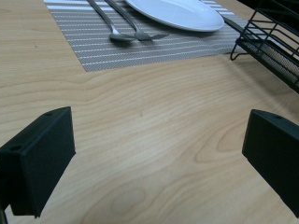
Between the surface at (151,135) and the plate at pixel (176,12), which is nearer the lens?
The surface at (151,135), I think.
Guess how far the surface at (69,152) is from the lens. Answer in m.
About 0.092 m from the camera.
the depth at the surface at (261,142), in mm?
It's 88 mm away.
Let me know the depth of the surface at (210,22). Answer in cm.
I'd estimate 39.1 cm.
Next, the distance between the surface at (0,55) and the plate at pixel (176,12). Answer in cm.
Around 31.6 cm.
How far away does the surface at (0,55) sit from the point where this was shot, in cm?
About 19.4 cm.
